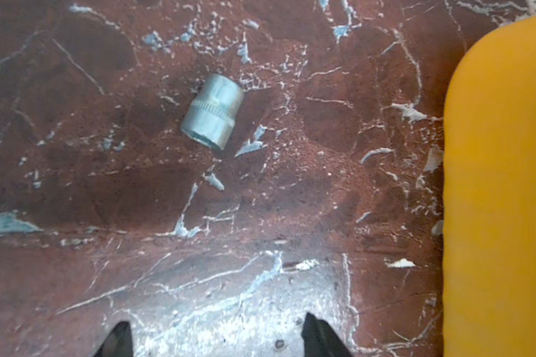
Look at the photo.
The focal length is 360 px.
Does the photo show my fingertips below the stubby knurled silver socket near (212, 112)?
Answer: yes
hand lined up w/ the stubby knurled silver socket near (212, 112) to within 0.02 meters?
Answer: no
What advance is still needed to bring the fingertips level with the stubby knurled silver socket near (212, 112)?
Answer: 5.6 centimeters
